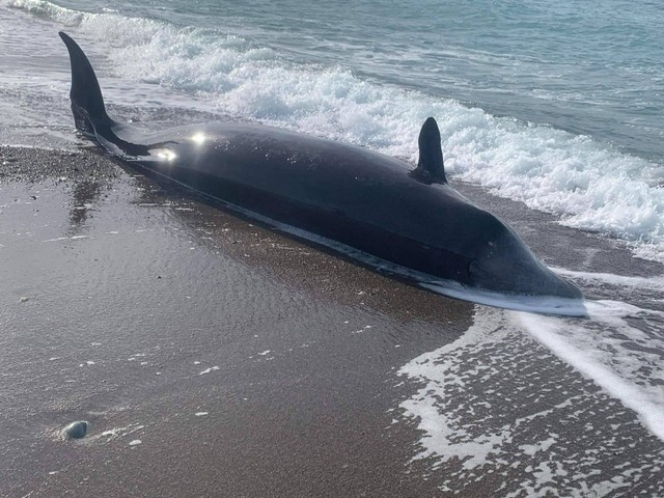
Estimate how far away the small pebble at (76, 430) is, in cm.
376.4
